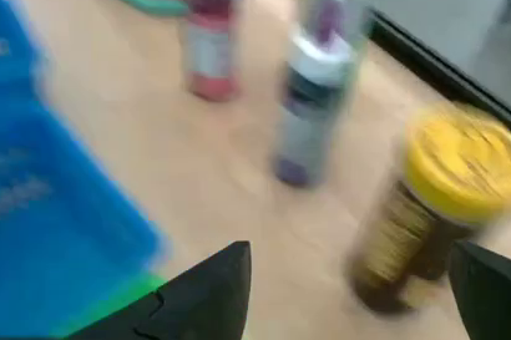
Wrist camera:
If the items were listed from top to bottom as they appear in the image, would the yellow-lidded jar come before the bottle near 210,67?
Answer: No
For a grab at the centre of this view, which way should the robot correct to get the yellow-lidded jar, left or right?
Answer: Right
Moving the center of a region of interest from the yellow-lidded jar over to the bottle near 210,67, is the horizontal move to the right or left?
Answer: Left
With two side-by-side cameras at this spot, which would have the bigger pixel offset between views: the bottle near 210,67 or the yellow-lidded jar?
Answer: The yellow-lidded jar
